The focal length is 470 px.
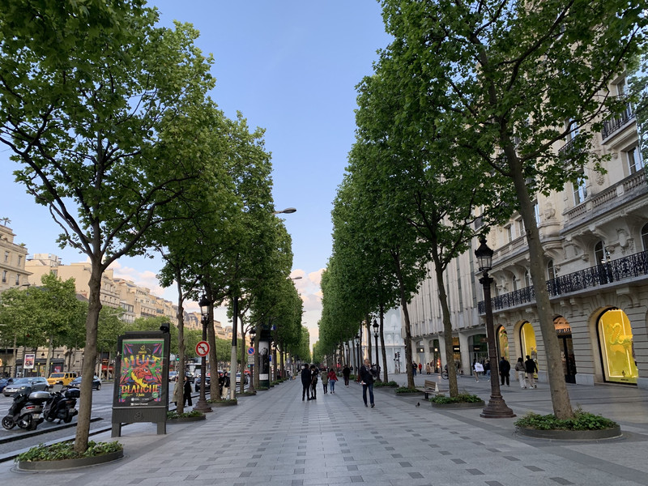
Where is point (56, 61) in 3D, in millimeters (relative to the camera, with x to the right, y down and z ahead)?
(-3630, -2466, 6418)

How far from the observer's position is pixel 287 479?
7559 millimetres

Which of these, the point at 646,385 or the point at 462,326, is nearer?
the point at 646,385

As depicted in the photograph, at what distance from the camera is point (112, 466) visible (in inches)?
369

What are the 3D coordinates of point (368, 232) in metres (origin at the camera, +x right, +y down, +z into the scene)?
(2.00, -0.45, 21.09)

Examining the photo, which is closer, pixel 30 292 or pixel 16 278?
pixel 30 292

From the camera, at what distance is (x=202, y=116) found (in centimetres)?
1177

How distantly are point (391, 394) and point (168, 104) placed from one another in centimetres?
2110

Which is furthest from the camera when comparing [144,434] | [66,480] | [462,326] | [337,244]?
[462,326]

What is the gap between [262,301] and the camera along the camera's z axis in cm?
3794

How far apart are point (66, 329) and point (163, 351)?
50.3 metres

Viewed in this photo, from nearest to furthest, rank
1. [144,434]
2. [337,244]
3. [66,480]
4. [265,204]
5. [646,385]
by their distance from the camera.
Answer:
[66,480], [144,434], [646,385], [265,204], [337,244]

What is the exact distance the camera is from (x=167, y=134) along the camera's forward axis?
429 inches

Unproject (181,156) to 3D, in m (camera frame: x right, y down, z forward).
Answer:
(-3.36, -2.04, 11.20)

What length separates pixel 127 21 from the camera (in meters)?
8.88

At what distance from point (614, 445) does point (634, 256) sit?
1553cm

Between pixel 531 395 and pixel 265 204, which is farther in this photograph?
pixel 265 204

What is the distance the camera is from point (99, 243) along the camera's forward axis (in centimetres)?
1091

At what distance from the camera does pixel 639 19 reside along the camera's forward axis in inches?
351

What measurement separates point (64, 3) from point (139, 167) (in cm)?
675

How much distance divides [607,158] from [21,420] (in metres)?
20.1

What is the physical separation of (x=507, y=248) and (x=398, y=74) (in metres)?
26.6

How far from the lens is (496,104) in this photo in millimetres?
11008
